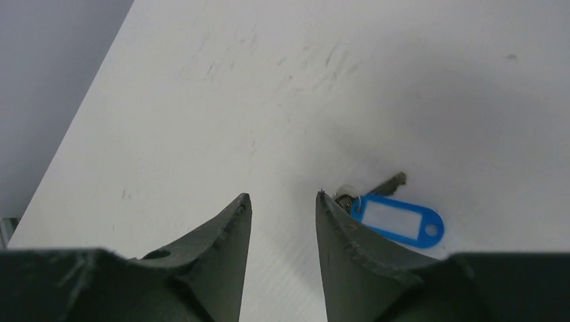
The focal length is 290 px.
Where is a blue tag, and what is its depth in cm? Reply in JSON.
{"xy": [404, 221], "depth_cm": 15.8}
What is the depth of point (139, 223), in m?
0.278
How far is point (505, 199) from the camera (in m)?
0.137
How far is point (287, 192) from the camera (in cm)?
19.9
